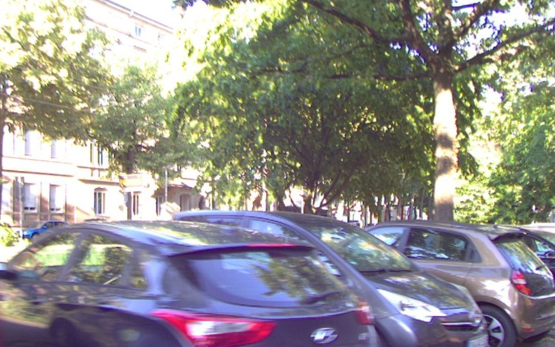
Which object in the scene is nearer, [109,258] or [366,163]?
[109,258]

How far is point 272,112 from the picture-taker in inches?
603

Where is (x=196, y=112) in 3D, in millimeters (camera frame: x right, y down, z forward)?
(-2652, -1899, 18216)

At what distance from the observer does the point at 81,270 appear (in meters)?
4.50

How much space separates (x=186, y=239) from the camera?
322 cm

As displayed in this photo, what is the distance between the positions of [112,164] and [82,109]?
50.2ft

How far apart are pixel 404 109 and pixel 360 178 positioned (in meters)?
6.57

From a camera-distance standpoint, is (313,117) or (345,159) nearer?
(313,117)

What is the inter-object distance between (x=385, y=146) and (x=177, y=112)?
657 cm

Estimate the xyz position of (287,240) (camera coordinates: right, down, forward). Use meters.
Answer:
(0.06, 0.40, 3.50)

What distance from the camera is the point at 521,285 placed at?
6827 mm

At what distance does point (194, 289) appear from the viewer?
4.25m

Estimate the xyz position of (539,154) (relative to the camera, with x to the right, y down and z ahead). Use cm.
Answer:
(1551, -95, 3692)

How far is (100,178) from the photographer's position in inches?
1700

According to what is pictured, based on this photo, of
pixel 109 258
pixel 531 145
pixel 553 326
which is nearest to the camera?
pixel 109 258

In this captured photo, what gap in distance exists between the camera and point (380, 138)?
17.2m

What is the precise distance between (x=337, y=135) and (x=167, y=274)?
1756cm

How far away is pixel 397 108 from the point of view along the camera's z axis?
1555cm

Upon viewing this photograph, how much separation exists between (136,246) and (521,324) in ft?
16.5

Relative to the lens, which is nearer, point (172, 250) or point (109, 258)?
point (172, 250)

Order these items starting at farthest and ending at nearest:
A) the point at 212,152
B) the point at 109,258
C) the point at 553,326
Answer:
1. the point at 212,152
2. the point at 553,326
3. the point at 109,258

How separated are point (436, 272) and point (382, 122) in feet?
41.9

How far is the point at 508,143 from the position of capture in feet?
141
